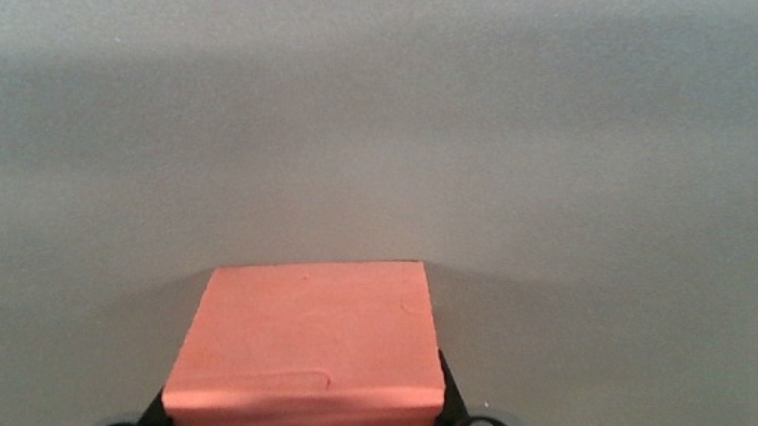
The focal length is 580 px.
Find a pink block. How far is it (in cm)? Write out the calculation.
Location: (305, 391)
Edge pixels: (165, 389), (443, 389)
Apparent span = 443 - 165 = 278 px
True span ≈ 5.7 cm
Depth = focal length × true span / apparent span = 580 × 5.7 / 278 = 11.9 cm
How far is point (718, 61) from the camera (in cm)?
15.6
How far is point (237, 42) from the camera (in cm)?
15.2
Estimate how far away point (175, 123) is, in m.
0.158
